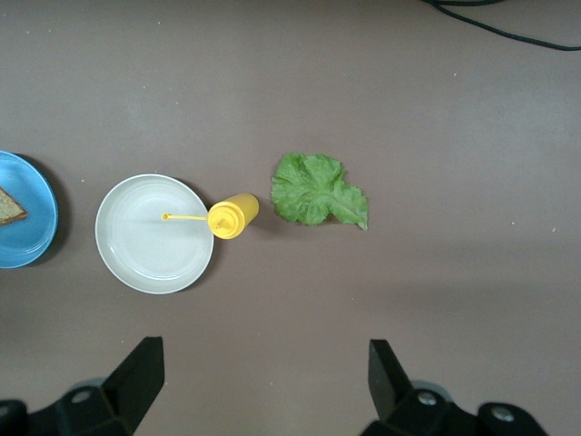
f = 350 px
gripper-frame in-plane end effector move to the green lettuce leaf seen at x=311, y=191 (cm): 4.4 to the right, then 5.8 up
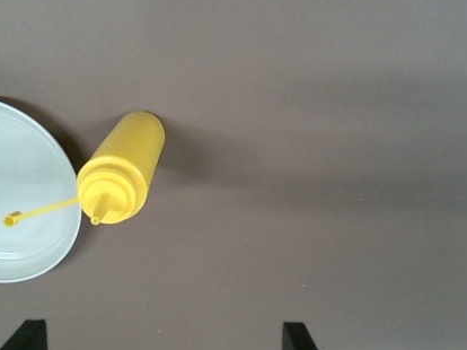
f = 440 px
gripper-frame in-plane end effector move to the yellow squeeze bottle seen at x=115, y=180 (cm): 4.1 to the left, then 4.3 up
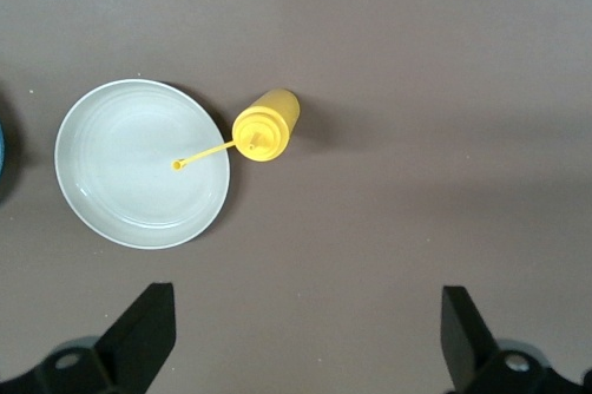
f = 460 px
gripper-frame in-plane end effector move to the plate seen at x=120, y=137 (cm): 24.0 to the left, then 1.0 up
